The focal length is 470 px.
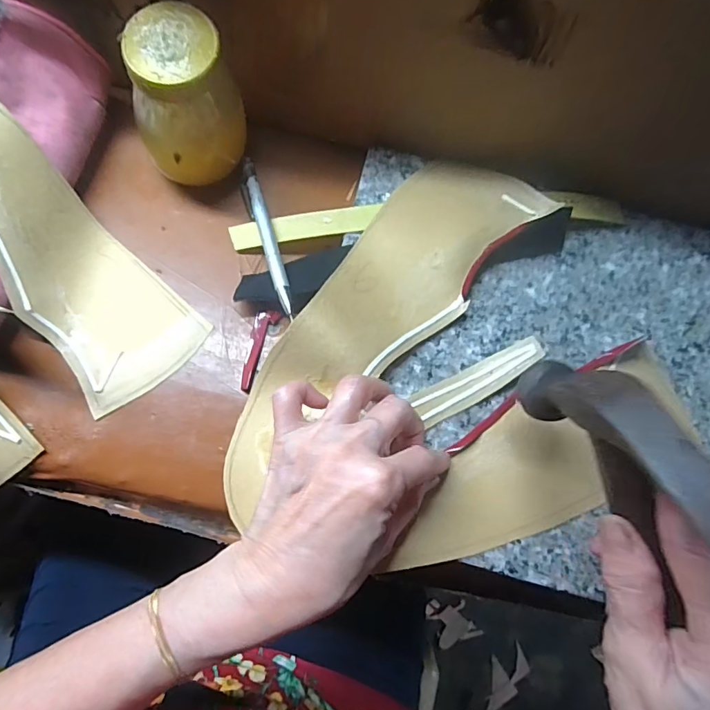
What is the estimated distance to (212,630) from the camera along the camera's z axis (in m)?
0.198

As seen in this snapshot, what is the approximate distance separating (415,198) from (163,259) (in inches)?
7.08

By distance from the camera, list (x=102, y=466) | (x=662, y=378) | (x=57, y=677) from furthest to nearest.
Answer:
1. (x=662, y=378)
2. (x=102, y=466)
3. (x=57, y=677)

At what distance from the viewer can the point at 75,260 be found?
315 millimetres

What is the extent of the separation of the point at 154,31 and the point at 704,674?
0.394 metres

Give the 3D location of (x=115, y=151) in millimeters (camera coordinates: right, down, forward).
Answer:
(-181, -152, 351)

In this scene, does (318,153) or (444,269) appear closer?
(444,269)

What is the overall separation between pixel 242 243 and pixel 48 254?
5.17 inches

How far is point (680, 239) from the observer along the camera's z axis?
368 millimetres

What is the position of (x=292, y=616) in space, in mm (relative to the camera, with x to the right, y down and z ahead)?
(-29, 121, 204)

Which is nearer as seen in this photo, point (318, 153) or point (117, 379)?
point (117, 379)

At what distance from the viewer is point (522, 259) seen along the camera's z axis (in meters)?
0.348

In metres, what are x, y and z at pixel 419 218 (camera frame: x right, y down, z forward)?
(0.040, -0.087, 0.329)

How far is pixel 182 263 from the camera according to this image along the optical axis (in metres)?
0.335

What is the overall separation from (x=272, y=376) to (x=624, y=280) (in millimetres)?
249

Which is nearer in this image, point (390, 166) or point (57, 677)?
point (57, 677)

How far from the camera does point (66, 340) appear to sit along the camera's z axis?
11.90 inches

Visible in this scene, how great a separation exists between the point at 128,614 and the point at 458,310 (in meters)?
0.262

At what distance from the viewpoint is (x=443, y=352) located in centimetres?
31.8

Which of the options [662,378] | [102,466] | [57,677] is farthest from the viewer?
[662,378]

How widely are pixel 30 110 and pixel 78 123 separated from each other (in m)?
0.029

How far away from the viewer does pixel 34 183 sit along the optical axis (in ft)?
0.978

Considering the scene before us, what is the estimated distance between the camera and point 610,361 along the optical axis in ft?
1.057
